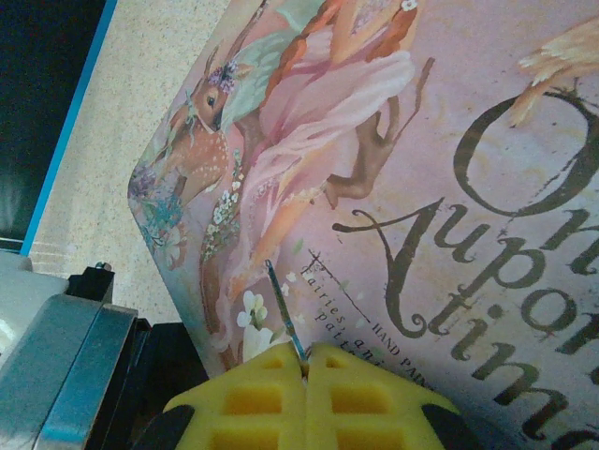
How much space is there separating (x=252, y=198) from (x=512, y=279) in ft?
0.24

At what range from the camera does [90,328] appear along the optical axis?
0.09 metres

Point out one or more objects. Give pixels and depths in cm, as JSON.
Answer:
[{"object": "key", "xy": [284, 314], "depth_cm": 10.0}]

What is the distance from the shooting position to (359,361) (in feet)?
0.26

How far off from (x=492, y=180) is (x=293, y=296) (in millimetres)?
55

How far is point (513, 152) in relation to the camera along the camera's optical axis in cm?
7.4

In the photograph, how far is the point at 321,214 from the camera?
96mm

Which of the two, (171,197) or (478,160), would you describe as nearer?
(478,160)

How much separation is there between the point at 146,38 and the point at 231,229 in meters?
0.39

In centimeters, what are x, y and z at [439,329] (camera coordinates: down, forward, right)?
(2.0, 7.4, 2.8)

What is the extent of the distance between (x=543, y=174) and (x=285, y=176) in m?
0.06

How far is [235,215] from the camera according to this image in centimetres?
11.8

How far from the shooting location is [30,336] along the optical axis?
85 millimetres

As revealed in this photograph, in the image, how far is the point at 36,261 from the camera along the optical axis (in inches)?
20.01

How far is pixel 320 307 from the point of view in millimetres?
92

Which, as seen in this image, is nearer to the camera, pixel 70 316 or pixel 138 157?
pixel 70 316

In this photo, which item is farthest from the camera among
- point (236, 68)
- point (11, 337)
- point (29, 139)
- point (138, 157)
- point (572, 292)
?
point (29, 139)

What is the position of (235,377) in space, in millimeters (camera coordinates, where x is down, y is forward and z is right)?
(30, 74, -13)
